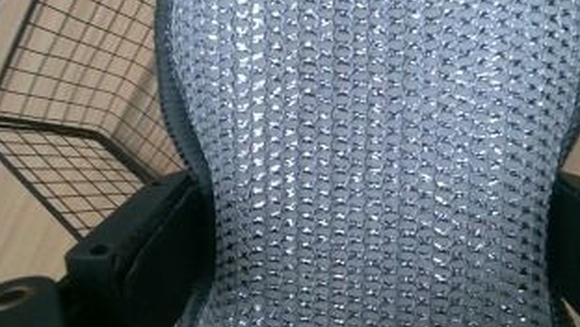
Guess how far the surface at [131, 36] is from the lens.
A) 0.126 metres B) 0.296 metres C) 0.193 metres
B
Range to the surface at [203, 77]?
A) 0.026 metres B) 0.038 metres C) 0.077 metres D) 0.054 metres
C
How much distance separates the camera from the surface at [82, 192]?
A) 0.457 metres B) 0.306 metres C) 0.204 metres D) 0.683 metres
B
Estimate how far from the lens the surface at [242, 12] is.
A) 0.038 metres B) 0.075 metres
B
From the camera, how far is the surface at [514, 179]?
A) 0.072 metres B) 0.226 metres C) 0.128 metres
A
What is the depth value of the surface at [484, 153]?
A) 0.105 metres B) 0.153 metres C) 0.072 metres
C
